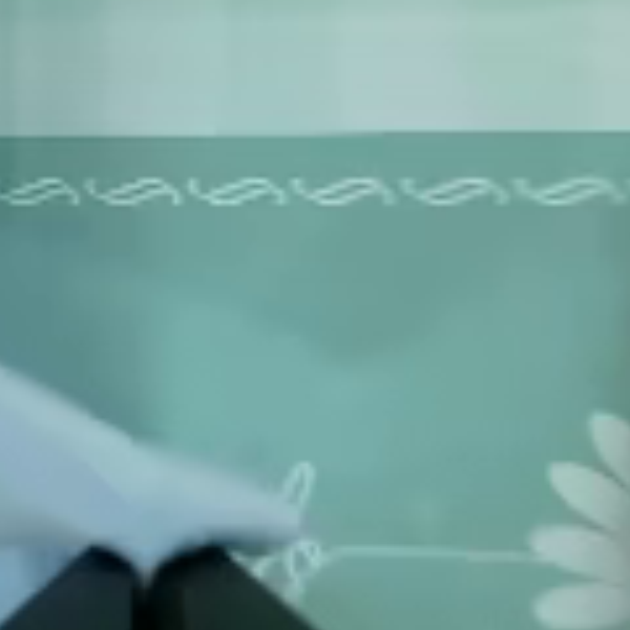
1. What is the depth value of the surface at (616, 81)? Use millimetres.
414 millimetres.
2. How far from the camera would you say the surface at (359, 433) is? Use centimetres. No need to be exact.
41 centimetres.
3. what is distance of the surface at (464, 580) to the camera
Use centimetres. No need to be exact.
41 centimetres.
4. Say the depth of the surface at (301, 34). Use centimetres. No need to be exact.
42 centimetres.
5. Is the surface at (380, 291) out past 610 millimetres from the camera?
No.
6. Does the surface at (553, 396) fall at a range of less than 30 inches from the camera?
Yes.
